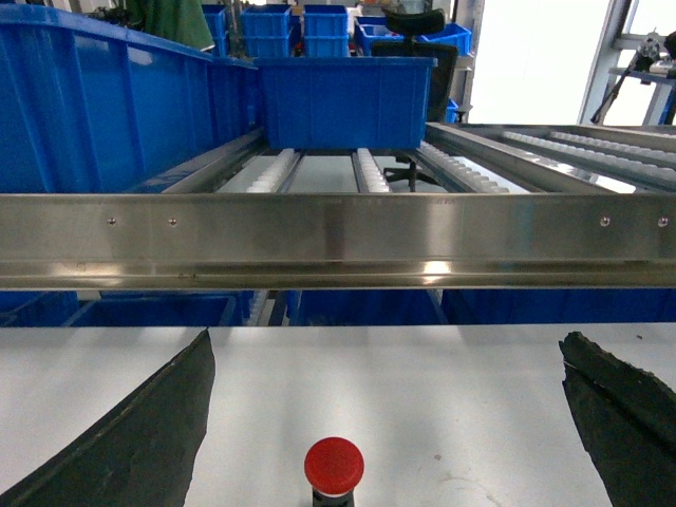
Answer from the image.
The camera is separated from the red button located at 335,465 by 0.269 metres.
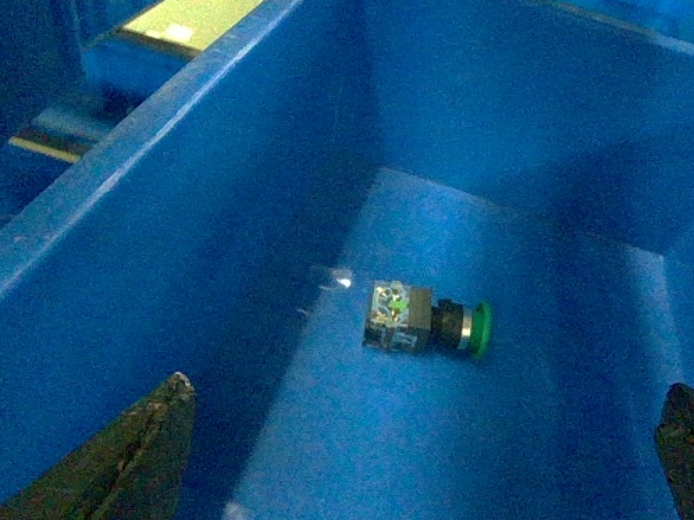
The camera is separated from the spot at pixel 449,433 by 0.331 metres.
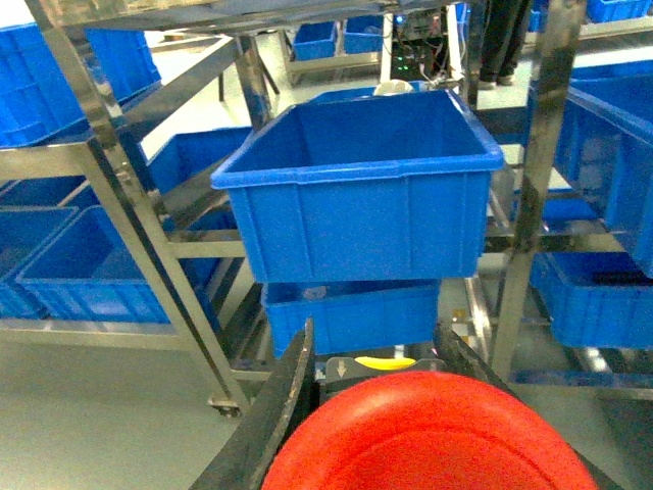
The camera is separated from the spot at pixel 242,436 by 0.067 metres.
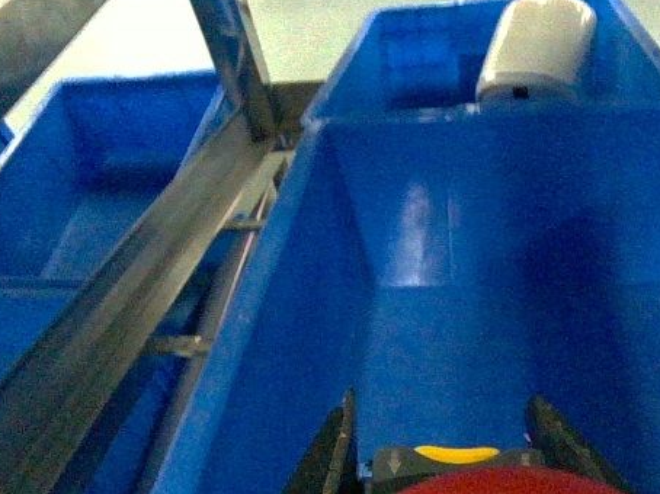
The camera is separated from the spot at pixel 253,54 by 0.895 metres.
